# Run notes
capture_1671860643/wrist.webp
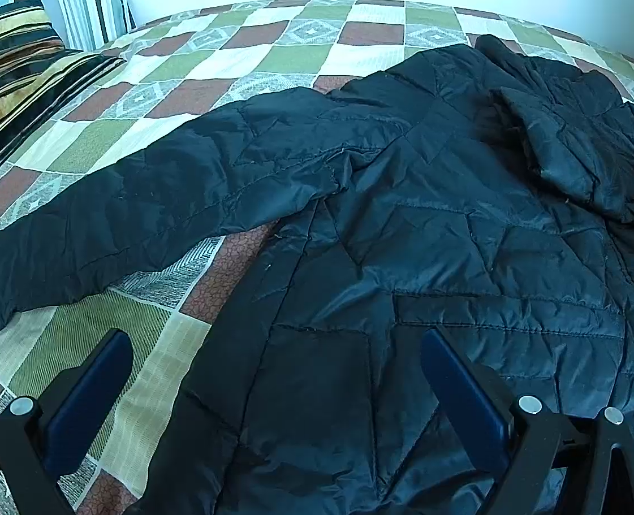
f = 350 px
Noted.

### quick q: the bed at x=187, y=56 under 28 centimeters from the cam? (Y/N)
N

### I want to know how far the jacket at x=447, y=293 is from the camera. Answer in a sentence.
Looking through the camera, the jacket at x=447, y=293 is about 15.6 centimeters away.

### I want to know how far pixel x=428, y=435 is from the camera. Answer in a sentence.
The camera's distance to pixel x=428, y=435 comes out to 12.0 centimeters.

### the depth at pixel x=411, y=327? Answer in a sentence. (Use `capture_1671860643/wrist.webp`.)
Seen from the camera, pixel x=411, y=327 lies at a depth of 14.8 centimeters.

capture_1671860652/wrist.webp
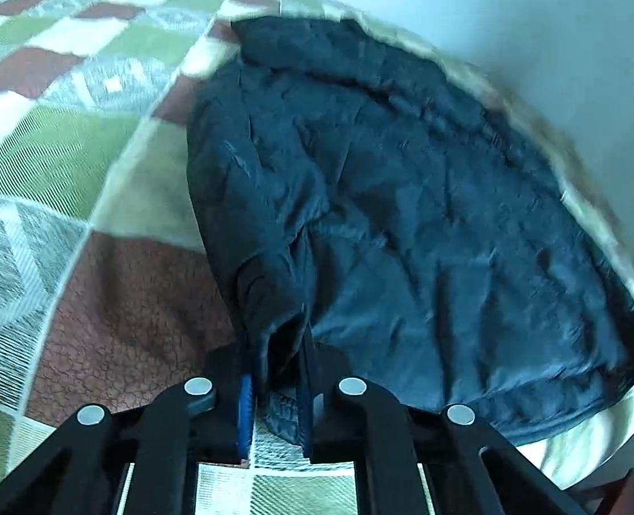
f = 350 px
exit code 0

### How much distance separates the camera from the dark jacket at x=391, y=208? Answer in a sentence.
The dark jacket at x=391, y=208 appears at a camera distance of 21.5 centimeters.

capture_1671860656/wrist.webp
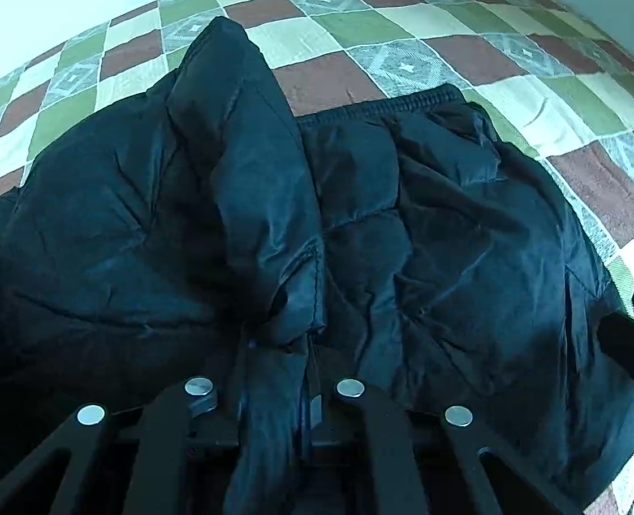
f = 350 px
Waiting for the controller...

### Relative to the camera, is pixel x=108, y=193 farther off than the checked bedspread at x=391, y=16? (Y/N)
N

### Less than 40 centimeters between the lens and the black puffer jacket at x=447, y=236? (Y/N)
Y

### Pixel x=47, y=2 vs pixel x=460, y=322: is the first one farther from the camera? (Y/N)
Y

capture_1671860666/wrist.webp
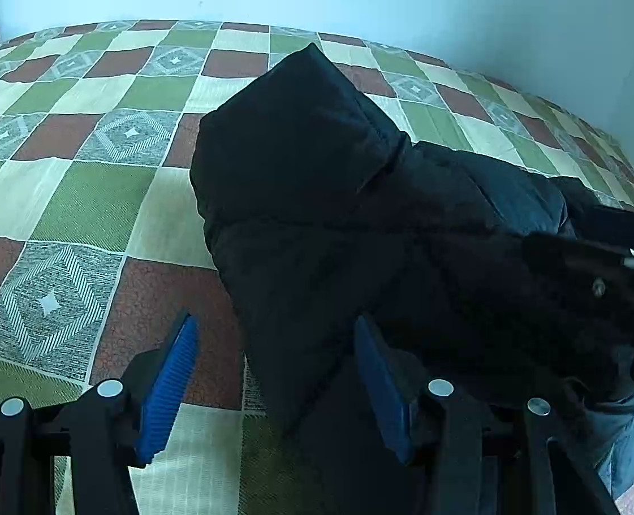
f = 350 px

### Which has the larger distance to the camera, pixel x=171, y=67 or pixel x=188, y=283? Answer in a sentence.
Depth comparison of pixel x=171, y=67 and pixel x=188, y=283: the farther is pixel x=171, y=67.

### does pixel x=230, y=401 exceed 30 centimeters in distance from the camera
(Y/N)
N

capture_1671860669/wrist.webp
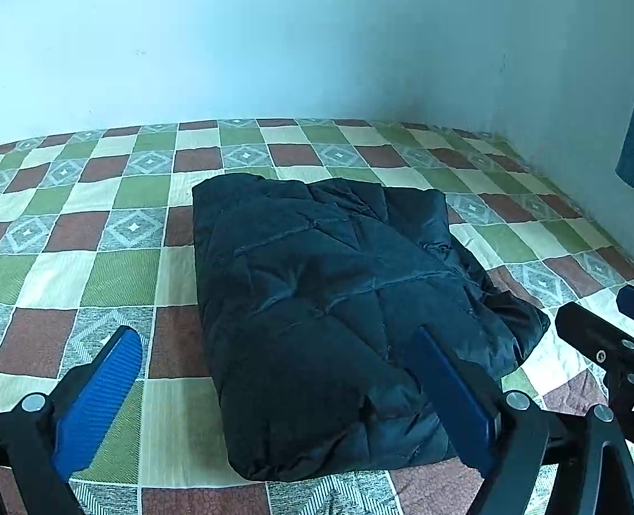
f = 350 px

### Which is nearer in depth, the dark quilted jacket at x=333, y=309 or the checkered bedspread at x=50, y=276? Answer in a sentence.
Between the dark quilted jacket at x=333, y=309 and the checkered bedspread at x=50, y=276, the lens is nearest to the dark quilted jacket.

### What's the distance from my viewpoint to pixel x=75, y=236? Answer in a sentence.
Relative to the camera, pixel x=75, y=236 sits at a depth of 43.0 centimeters.

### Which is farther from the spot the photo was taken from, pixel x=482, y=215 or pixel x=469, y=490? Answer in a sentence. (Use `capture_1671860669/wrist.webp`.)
Depth comparison of pixel x=482, y=215 and pixel x=469, y=490: the farther is pixel x=482, y=215.

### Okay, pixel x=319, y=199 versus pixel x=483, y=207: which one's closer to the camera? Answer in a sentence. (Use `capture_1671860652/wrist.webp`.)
Of pixel x=483, y=207 and pixel x=319, y=199, the one nearer the lens is pixel x=319, y=199.

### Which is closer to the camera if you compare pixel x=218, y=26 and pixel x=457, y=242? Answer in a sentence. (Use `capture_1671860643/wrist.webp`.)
In the comparison between pixel x=218, y=26 and pixel x=457, y=242, the closer to the camera is pixel x=457, y=242.

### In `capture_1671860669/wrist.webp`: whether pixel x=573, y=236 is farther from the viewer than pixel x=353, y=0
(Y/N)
N

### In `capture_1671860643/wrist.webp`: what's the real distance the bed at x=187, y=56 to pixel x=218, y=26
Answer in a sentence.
The bed at x=187, y=56 and pixel x=218, y=26 sit about 14.1 centimeters from each other.

